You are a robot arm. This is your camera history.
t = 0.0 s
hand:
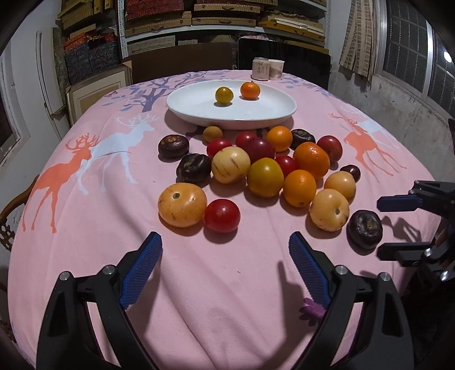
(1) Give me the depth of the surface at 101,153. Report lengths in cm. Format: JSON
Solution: {"value_cm": 23.1}
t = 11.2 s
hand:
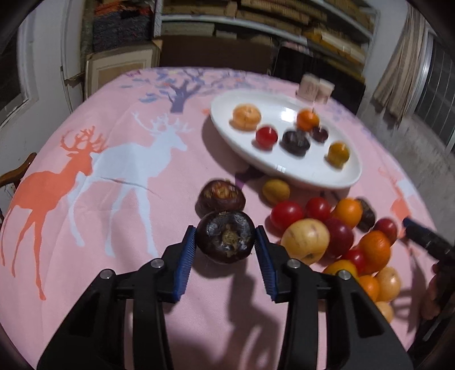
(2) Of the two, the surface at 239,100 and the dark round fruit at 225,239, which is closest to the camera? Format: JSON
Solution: {"value": "dark round fruit at 225,239"}
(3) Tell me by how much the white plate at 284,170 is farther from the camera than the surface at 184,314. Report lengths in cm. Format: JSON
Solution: {"value_cm": 6.7}
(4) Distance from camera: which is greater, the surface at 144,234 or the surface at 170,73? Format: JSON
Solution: {"value": "surface at 170,73"}
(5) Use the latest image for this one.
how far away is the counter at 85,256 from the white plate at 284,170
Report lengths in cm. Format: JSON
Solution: {"value_cm": 19.7}
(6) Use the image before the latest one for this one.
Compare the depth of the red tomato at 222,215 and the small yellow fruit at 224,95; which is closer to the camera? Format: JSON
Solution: {"value": "red tomato"}
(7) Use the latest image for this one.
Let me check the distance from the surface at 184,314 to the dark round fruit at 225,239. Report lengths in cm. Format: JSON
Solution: {"value_cm": 6.1}
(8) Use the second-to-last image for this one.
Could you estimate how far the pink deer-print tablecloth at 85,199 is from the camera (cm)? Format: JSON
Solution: {"value_cm": 16.8}
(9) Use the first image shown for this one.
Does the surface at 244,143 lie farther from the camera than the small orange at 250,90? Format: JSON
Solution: {"value": false}
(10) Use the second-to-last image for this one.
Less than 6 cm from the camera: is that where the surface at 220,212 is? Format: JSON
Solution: {"value": false}
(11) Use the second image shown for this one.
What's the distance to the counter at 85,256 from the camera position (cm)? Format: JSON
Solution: {"value_cm": 10.4}
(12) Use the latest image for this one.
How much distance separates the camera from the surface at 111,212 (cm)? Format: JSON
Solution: {"value_cm": 13.2}
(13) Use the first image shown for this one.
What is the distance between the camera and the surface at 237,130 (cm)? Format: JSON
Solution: {"value_cm": 26.4}
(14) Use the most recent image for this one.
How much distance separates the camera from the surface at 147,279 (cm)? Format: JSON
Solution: {"value_cm": 6.3}
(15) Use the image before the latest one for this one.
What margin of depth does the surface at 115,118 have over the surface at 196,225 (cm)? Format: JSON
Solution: {"value_cm": 15.8}
